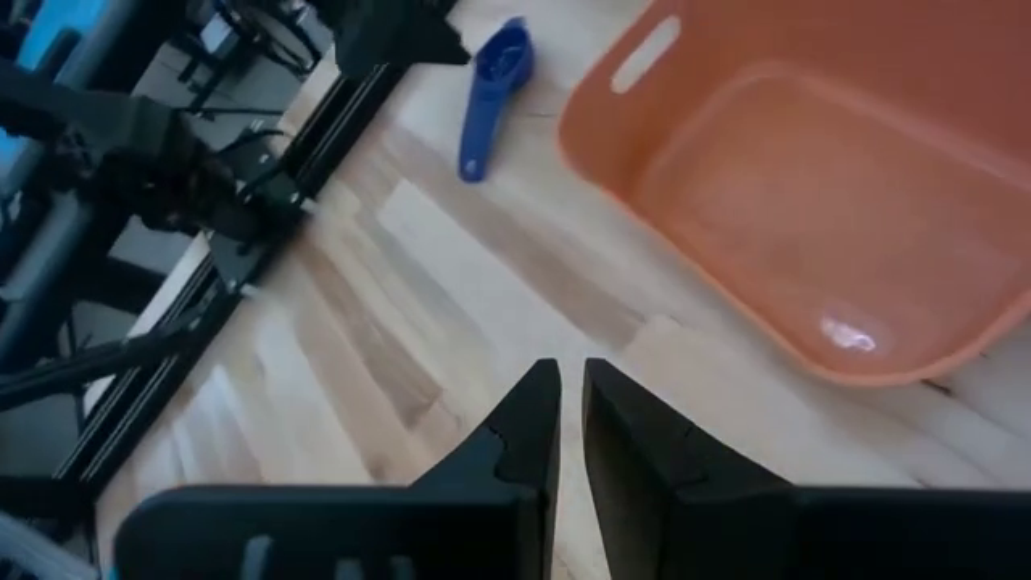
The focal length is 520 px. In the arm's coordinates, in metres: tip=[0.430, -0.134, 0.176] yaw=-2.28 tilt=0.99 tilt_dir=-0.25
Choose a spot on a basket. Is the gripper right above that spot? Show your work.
Basket: pixel (806, 192)
Going straight down, the gripper lands at: (761, 482)
Gap right in the image ≈ 0.052 m
Gap up in the image ≈ 0.139 m
Image right, in the arm's axes = (cos(yaw), sin(yaw)) = (cos(-2.28), sin(-2.28)) = (-0.651, -0.759)
Image up, in the arm's axes = (-sin(yaw), cos(yaw)) = (0.759, -0.651)
Move = gap right × image right + gap up × image up = 0.052 × (-0.651, -0.759) + 0.139 × (0.759, -0.651) = (0.072, -0.130) m
Goal = tip + move = (0.430, -0.134) + (0.072, -0.130) = (0.502, -0.264) m
Distance to move = √(0.072² + (-0.130)²) = 0.149 m
Lined up (within 0.02 m)? 0.149 ≥ 0.02, so no
